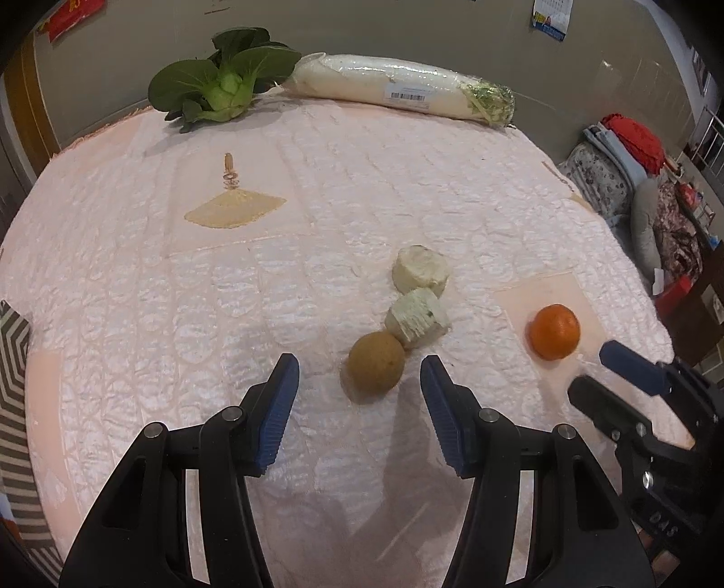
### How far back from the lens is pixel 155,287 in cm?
About 14.0 cm

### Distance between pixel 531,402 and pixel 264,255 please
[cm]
About 18.2 cm

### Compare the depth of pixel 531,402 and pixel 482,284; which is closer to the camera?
Pixel 531,402

